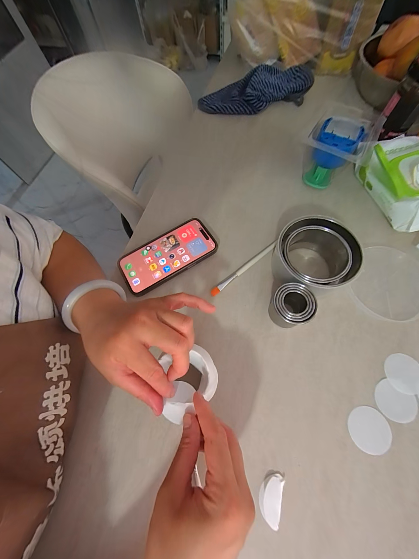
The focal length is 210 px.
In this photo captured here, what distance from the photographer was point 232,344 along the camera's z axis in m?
0.311

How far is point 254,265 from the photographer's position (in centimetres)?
35.3

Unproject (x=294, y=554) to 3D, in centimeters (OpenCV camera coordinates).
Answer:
(8.9, 29.0, 22.5)

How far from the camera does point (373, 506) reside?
23.5 centimetres

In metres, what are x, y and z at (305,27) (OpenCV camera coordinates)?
(0.224, -0.591, 0.500)

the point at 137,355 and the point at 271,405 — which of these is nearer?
the point at 137,355

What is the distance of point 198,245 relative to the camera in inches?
14.20

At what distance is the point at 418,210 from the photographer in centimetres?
32.3

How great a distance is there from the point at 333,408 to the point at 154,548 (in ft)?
0.774

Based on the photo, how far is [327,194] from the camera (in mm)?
395

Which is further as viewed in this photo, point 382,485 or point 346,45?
point 346,45

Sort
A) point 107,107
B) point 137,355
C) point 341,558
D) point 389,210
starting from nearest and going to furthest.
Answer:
point 137,355, point 341,558, point 389,210, point 107,107

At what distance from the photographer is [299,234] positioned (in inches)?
12.55

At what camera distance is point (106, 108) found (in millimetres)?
928

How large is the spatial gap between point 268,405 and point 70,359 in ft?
0.840

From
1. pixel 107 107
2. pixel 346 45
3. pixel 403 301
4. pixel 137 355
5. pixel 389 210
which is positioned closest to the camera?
pixel 137 355

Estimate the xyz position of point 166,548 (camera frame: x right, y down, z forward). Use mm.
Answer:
(-30, 188, 149)

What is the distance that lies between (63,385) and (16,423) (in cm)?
4.9

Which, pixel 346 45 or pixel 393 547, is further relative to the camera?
pixel 346 45

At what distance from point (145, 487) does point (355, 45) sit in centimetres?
92.4

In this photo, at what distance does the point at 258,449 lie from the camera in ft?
0.861

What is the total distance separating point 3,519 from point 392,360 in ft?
1.399

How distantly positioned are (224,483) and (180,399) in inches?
3.51
